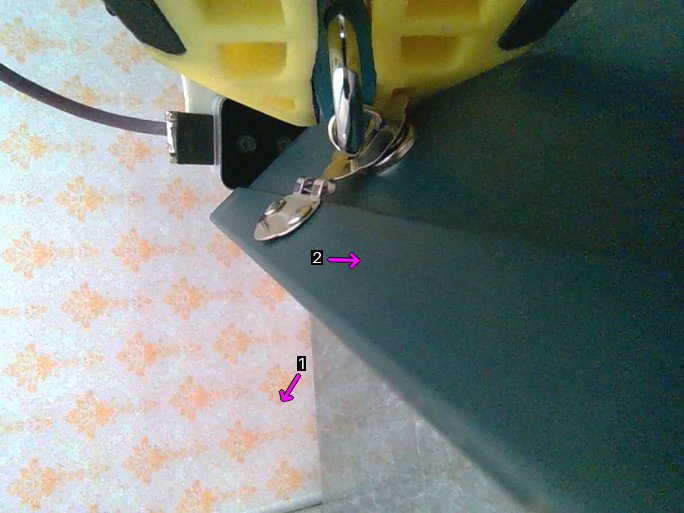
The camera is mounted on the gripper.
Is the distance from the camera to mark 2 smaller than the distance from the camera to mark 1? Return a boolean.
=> True
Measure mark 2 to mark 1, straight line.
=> About 61.1 cm
